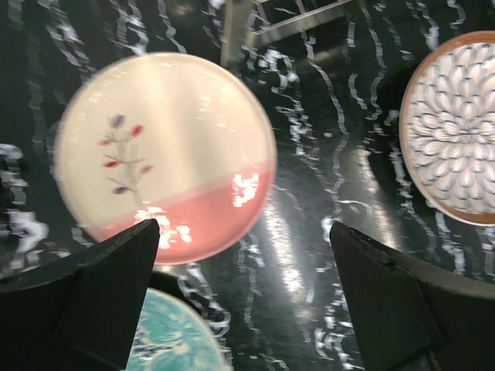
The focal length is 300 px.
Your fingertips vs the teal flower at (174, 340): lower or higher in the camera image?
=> Higher.
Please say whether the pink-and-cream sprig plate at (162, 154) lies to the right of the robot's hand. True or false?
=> False.
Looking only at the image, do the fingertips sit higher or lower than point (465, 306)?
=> Higher.
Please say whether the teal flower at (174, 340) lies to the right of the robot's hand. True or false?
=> False.
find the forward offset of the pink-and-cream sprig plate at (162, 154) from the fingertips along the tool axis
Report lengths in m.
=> 0.141
